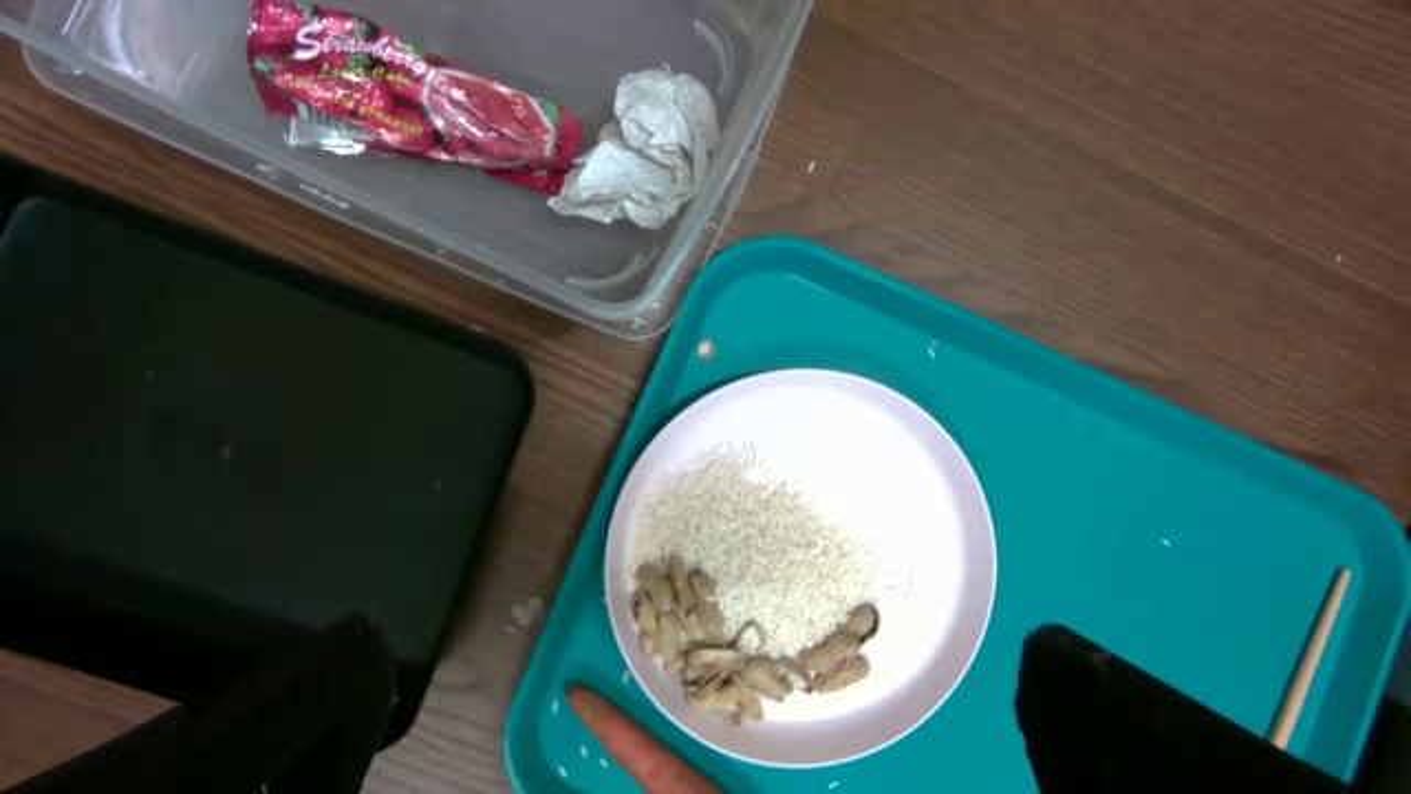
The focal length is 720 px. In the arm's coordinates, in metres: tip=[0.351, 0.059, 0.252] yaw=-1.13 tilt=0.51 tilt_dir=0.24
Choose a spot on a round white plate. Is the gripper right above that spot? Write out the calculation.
Round white plate: at (845, 440)
Going straight down, the gripper lands at: (648, 492)
Offset right in the picture ≈ 0.096 m
Offset up in the picture ≈ 0.025 m
Picture right, in the arm's axes = (cos(yaw), sin(yaw)) = (cos(-1.13), sin(-1.13)) = (0.427, -0.904)
Picture up, in the arm's axes = (-sin(yaw), cos(yaw)) = (0.904, 0.427)
Move = offset right × picture right + offset up × picture up = 0.096 × (0.427, -0.904) + 0.025 × (0.904, 0.427) = (0.064, -0.076) m
New position = tip + move = (0.351, 0.059) + (0.064, -0.076) = (0.415, -0.017) m
Distance to move = √(0.064² + (-0.076)²) = 0.099 m
Lined up (within 0.02 m)? 0.099 ≥ 0.02, so no
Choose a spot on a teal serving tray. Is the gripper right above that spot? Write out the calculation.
Teal serving tray: at (1178, 537)
Going straight down, the gripper lands at: (648, 492)
Offset right in the picture ≈ 0.278 m
Offset up in the picture ≈ -0.024 m
Picture right, in the arm's axes = (cos(yaw), sin(yaw)) = (cos(-1.13), sin(-1.13)) = (0.427, -0.904)
Picture up, in the arm's axes = (-sin(yaw), cos(yaw)) = (0.904, 0.427)
Move = offset right × picture right + offset up × picture up = 0.278 × (0.427, -0.904) + (-0.024) × (0.904, 0.427) = (0.097, -0.262) m
New position = tip + move = (0.351, 0.059) + (0.097, -0.262) = (0.448, -0.203) m
Distance to move = √(0.097² + (-0.262)²) = 0.279 m
Lined up (within 0.02 m)? 0.279 ≥ 0.02, so no
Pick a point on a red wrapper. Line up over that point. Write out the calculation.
Red wrapper: at (375, 98)
Going straight down, the gripper lands at: (648, 492)
Offset right in the picture ≈ -0.121 m
Offset up in the picture ≈ 0.172 m
Picture right, in the arm's axes = (cos(yaw), sin(yaw)) = (cos(-1.13), sin(-1.13)) = (0.427, -0.904)
Picture up, in the arm's axes = (-sin(yaw), cos(yaw)) = (0.904, 0.427)
Move = offset right × picture right + offset up × picture up = -0.121 × (0.427, -0.904) + 0.172 × (0.904, 0.427) = (0.104, 0.183) m
New position = tip + move = (0.351, 0.059) + (0.104, 0.183) = (0.455, 0.242) m
Distance to move = √(0.104² + 0.183²) = 0.210 m
Lined up to begin with (within 0.02 m)? 0.210 ≥ 0.02, so no
